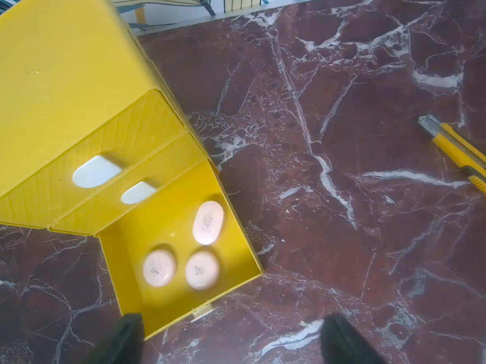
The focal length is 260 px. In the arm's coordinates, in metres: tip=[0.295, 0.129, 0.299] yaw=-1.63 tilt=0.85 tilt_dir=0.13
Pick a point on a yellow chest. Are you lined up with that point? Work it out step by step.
Yellow chest: at (46, 102)
Going straight down, the gripper lands at: (274, 297)
Gap right in the image ≈ -0.189 m
Gap up in the image ≈ 0.160 m
Image right, in the arm's axes = (cos(yaw), sin(yaw)) = (cos(-1.63), sin(-1.63)) = (-0.059, -0.998)
Image up, in the arm's axes = (-sin(yaw), cos(yaw)) = (0.998, -0.059)
Move = gap right × image right + gap up × image up = -0.189 × (-0.059, -0.998) + 0.160 × (0.998, -0.059) = (0.171, 0.179) m
Target = tip + move = (0.295, 0.129) + (0.171, 0.179) = (0.466, 0.308) m
Distance to move = √(0.171² + 0.179²) = 0.248 m
Lined up (within 0.02 m)? 0.248 ≥ 0.02, so no
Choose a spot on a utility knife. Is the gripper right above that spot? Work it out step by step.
Utility knife: at (478, 164)
Going straight down, the gripper lands at: (274, 297)
Gap right in the image ≈ 0.269 m
Gap up in the image ≈ 0.152 m
Image right, in the arm's axes = (cos(yaw), sin(yaw)) = (cos(-1.63), sin(-1.63)) = (-0.059, -0.998)
Image up, in the arm's axes = (-sin(yaw), cos(yaw)) = (0.998, -0.059)
Move = gap right × image right + gap up × image up = 0.269 × (-0.059, -0.998) + 0.152 × (0.998, -0.059) = (0.136, -0.277) m
Target = tip + move = (0.295, 0.129) + (0.136, -0.277) = (0.431, -0.148) m
Distance to move = √(0.136² + (-0.277)²) = 0.309 m
Lined up (within 0.02 m)? 0.309 ≥ 0.02, so no
